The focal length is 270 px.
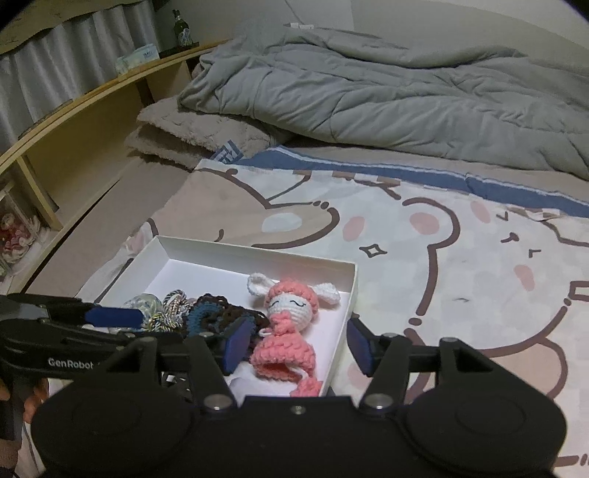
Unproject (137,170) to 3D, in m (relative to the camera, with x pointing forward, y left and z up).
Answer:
(0.695, 0.493, 0.256)

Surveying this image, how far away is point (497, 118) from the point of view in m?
0.443

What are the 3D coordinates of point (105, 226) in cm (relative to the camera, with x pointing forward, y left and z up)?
(53.6, 47.1, 7.0)

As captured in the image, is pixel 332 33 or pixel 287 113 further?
pixel 332 33

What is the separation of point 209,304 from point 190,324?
1.09 inches

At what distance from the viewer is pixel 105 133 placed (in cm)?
76.4

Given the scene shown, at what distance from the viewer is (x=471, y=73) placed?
55.7cm

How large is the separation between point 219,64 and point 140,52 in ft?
1.693

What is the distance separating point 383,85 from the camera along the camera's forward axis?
55.4 cm

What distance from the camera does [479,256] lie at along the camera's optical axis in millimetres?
309

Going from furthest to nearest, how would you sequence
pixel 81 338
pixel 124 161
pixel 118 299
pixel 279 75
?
1. pixel 124 161
2. pixel 279 75
3. pixel 118 299
4. pixel 81 338

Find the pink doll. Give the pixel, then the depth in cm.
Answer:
(291, 320), 24.7 cm

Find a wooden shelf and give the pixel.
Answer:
[74,121]

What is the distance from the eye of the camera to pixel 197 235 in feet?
1.464

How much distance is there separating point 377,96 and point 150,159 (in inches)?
26.72

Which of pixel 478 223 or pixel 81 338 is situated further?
pixel 478 223

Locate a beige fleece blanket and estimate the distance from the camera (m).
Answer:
(191, 129), 0.595 m

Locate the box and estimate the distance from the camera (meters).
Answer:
(258,254), 0.330 meters

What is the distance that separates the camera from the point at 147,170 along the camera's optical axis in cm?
68.9

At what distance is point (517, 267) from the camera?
11.07 inches

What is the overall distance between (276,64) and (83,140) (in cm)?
71.9
